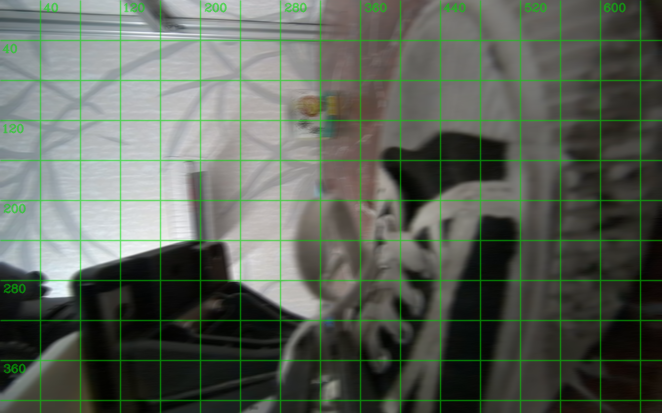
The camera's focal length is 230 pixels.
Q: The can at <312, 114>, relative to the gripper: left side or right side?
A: left
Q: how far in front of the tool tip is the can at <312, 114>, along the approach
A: roughly 363 mm
